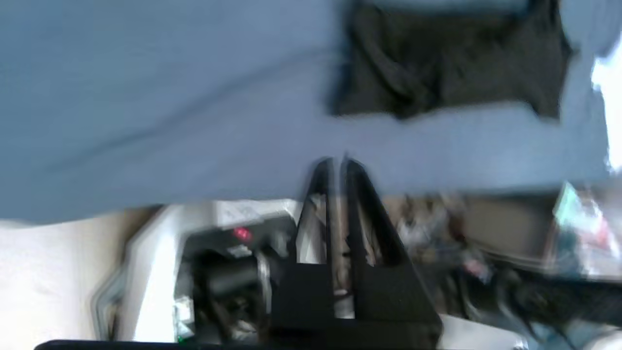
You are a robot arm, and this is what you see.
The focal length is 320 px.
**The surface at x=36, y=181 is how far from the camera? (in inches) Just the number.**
9.8

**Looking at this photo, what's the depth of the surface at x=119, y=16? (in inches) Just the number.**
9.9

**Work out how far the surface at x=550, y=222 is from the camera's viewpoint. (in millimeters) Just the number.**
985

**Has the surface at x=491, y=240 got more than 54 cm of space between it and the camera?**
Yes

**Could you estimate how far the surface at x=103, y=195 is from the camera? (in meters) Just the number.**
0.286

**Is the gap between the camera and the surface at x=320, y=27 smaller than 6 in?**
No

